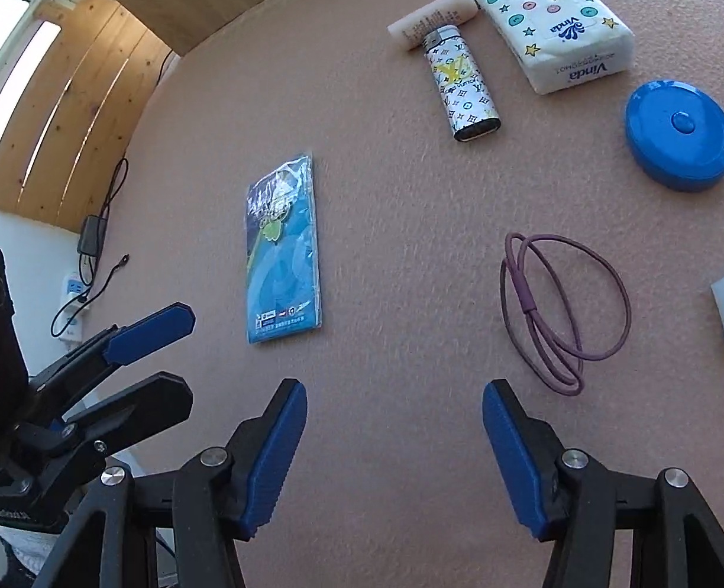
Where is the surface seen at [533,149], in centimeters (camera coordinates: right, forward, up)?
(7.3, 13.6, 6.2)

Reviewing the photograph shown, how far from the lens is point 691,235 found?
0.09 m

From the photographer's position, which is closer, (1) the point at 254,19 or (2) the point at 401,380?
(2) the point at 401,380

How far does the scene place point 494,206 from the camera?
0.14m

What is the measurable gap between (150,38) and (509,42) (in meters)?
0.75

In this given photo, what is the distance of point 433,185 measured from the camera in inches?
6.37

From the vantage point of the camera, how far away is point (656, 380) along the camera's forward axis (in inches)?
3.72

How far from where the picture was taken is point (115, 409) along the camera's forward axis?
0.330ft

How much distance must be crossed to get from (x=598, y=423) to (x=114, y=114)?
0.79 m

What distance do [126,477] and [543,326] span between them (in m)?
0.14

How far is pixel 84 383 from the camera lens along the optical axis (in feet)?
0.51

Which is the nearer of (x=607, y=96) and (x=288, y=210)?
(x=607, y=96)

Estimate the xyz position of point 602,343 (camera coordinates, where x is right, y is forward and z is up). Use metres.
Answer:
(0.085, 0.109, -0.018)

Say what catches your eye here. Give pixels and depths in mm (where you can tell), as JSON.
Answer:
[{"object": "blue round case", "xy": [679, 142], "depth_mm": 88}, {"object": "purple hair tie", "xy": [562, 304]}]

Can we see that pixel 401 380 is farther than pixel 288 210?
No

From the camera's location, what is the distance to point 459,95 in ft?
0.49

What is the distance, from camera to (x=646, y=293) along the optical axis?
10.2cm

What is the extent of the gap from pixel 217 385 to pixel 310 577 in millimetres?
137
